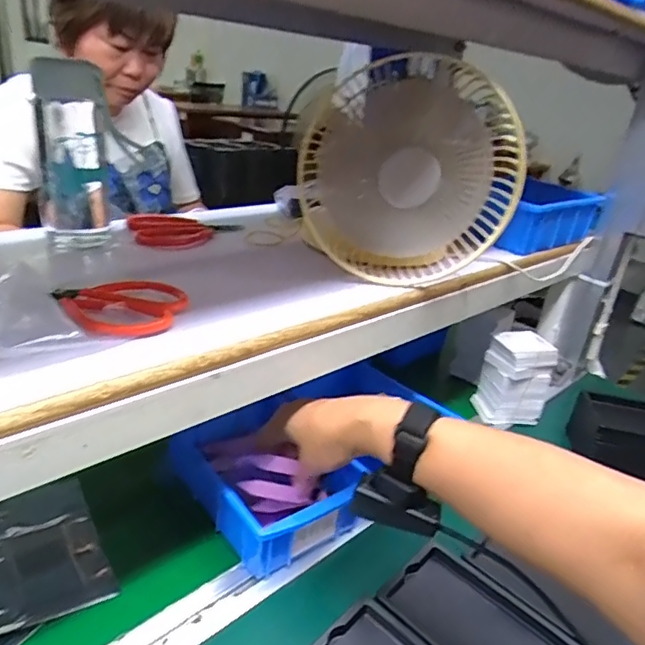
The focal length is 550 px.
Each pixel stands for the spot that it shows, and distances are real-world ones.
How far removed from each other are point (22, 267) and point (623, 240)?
76.7 centimetres

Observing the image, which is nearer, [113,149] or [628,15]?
[628,15]

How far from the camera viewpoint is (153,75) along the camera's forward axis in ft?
3.06

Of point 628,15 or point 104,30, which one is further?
point 104,30

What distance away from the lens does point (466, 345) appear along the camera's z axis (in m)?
0.83

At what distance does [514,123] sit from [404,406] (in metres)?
0.26

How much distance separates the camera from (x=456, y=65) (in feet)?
1.57

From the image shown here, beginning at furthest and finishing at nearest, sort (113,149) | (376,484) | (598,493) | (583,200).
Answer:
(113,149) > (583,200) > (376,484) > (598,493)

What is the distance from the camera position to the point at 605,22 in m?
0.53

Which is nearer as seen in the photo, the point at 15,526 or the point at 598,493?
the point at 598,493

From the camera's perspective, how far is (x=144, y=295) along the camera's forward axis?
16.30 inches

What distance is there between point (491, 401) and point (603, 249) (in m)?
0.29

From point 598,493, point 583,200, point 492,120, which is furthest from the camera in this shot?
point 583,200

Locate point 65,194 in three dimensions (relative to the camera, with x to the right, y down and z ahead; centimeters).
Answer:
(-23.7, -11.8, 50.4)

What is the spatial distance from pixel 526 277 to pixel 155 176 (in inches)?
28.53

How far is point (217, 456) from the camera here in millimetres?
601

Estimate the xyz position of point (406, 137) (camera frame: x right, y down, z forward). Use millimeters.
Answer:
(82, -179, 528)

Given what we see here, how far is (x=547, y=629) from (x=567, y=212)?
469mm

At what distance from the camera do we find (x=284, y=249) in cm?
59.4

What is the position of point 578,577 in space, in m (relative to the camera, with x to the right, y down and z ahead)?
(0.167, 0.166, 0.356)

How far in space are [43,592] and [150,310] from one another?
0.838ft

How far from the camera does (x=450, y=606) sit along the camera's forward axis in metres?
0.49

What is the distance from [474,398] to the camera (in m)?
0.78
